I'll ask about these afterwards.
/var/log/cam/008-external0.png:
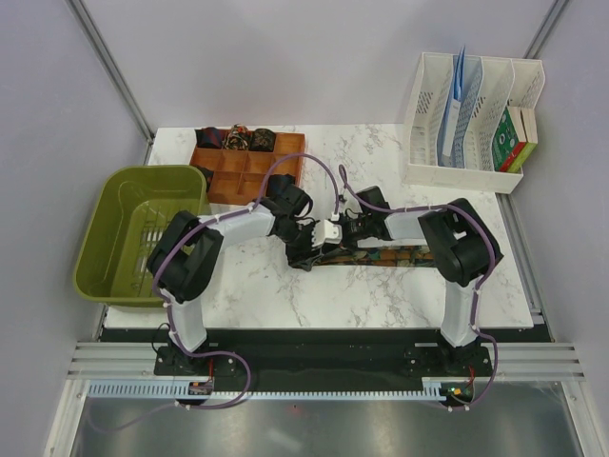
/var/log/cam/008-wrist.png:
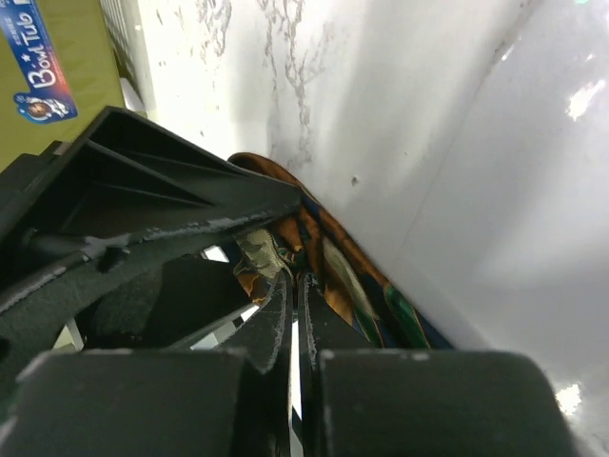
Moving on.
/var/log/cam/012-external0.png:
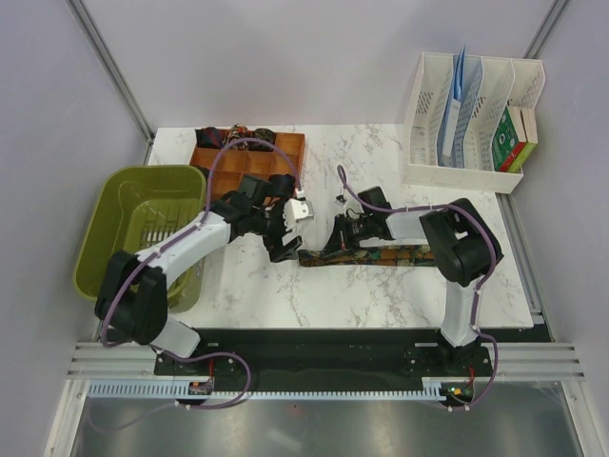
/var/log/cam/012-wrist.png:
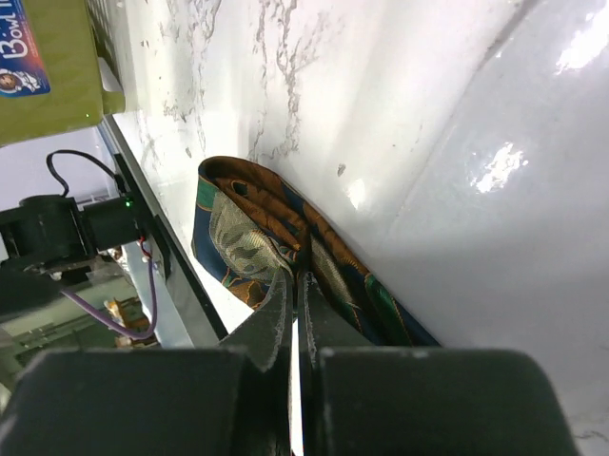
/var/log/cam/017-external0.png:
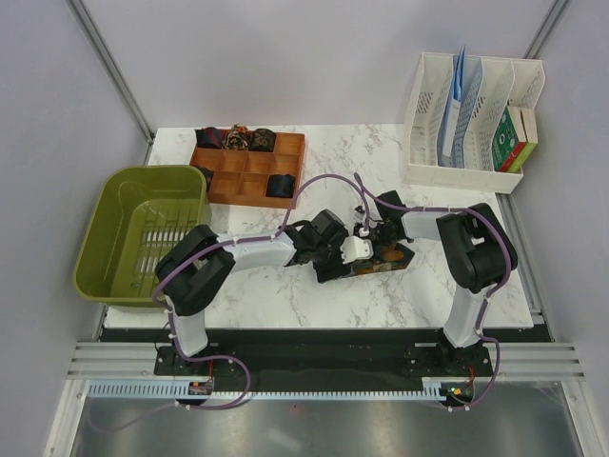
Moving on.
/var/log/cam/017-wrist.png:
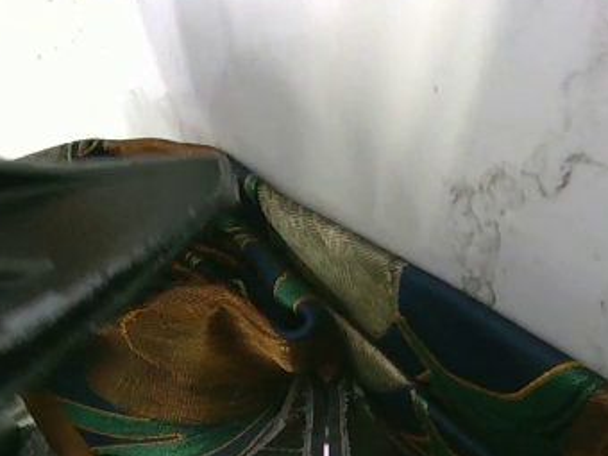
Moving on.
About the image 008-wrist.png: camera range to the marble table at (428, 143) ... 10cm
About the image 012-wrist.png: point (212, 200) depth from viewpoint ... 15cm
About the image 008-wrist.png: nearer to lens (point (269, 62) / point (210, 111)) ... point (269, 62)
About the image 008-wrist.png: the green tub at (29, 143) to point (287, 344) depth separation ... 26cm
